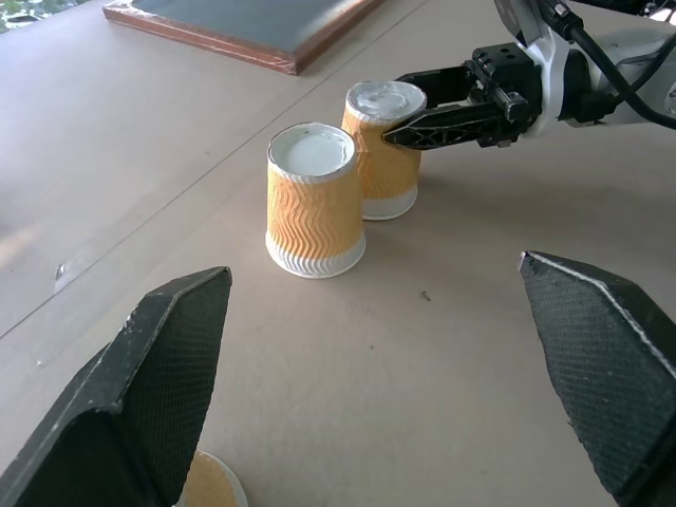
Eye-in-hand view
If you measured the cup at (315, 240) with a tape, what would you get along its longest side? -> 0.104m.
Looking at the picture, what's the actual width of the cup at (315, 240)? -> 0.061m.
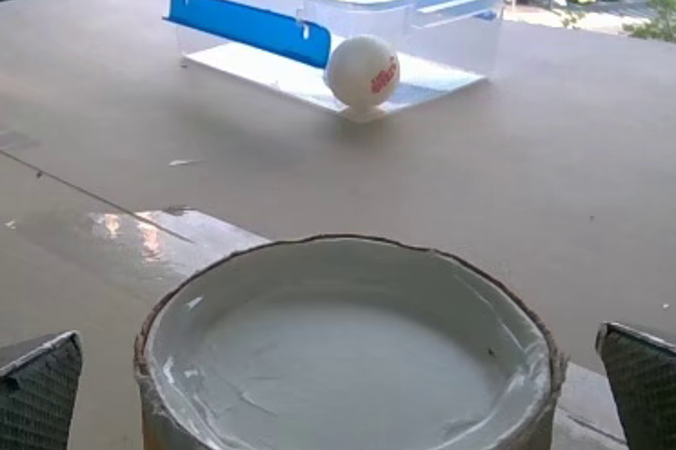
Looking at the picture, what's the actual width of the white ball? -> 0.038m.
